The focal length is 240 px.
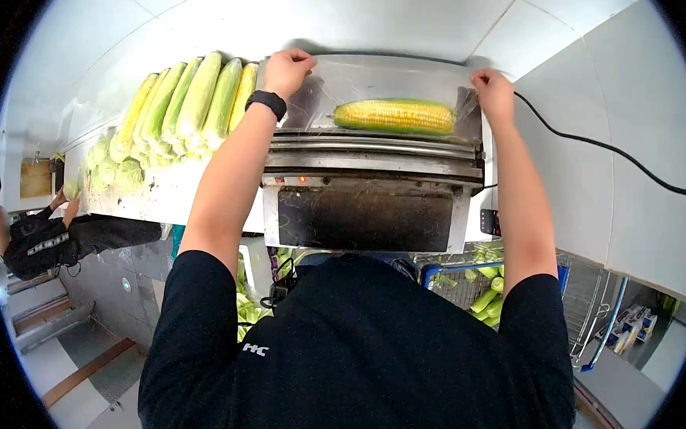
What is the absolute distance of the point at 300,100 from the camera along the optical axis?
0.466 meters

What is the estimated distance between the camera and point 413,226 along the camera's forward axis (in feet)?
1.672

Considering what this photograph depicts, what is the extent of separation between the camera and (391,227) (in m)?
0.513

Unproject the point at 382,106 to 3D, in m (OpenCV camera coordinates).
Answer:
(0.067, -0.188, 0.382)

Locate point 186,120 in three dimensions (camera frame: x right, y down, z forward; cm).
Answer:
(-30.9, -18.1, 36.5)

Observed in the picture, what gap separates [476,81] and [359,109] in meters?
0.239

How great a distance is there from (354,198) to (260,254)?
100.2 centimetres

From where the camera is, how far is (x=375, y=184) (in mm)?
502

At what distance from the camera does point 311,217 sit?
51.7 centimetres

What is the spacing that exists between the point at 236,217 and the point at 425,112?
13.74 inches

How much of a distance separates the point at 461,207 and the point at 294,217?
378 millimetres

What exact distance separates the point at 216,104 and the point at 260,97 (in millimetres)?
157

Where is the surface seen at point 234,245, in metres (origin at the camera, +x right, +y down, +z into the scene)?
(-0.143, 0.041, 0.288)

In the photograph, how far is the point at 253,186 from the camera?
32.5cm

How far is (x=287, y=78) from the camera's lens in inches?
13.10

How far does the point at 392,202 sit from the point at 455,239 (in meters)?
0.180

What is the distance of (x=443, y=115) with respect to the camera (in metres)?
0.373

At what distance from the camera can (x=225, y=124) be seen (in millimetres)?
430
